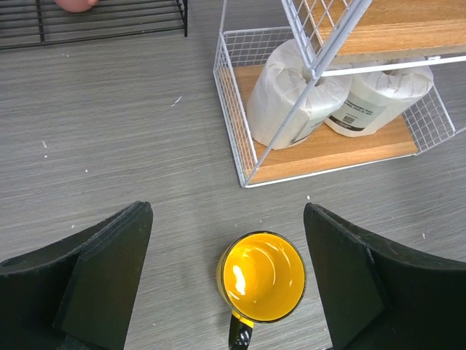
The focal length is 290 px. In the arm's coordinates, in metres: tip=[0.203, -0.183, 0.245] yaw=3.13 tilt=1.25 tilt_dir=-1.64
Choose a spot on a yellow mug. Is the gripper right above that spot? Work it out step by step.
Yellow mug: at (261, 269)
Spot straight below the gripper: (197, 255)
Gap right in the image ≈ 0.076 m
Gap up in the image ≈ -0.017 m
Image right, in the arm's axes = (cos(yaw), sin(yaw)) = (cos(3.13), sin(3.13)) = (-1.000, 0.012)
Image up, in the arm's axes = (-sin(yaw), cos(yaw)) = (-0.012, -1.000)
Move = gap right * image right + gap up * image up = 0.076 * (-1.000, 0.012) + (-0.017) * (-0.012, -1.000) = (-0.076, 0.018) m
New position = tip + move = (0.203, -0.183) + (-0.076, 0.018) = (0.127, -0.165) m
Length of the move = sqrt((-0.076)^2 + 0.018^2) = 0.078 m
Lined up (within 0.02 m)? 0.078 >= 0.02, so no
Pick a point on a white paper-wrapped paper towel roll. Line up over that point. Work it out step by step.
White paper-wrapped paper towel roll: at (282, 82)
Spot straight below the gripper: (197, 255)
Gap right in the image ≈ 0.077 m
Gap up in the image ≈ 0.174 m
Image right, in the arm's axes = (cos(yaw), sin(yaw)) = (cos(3.13), sin(3.13)) = (-1.000, 0.012)
Image up, in the arm's axes = (-sin(yaw), cos(yaw)) = (-0.012, -1.000)
Move = gap right * image right + gap up * image up = 0.077 * (-1.000, 0.012) + 0.174 * (-0.012, -1.000) = (-0.079, -0.173) m
New position = tip + move = (0.203, -0.183) + (-0.079, -0.173) = (0.124, -0.356) m
Length of the move = sqrt((-0.079)^2 + (-0.173)^2) = 0.190 m
Already lined up (within 0.02 m)? 0.190 >= 0.02, so no
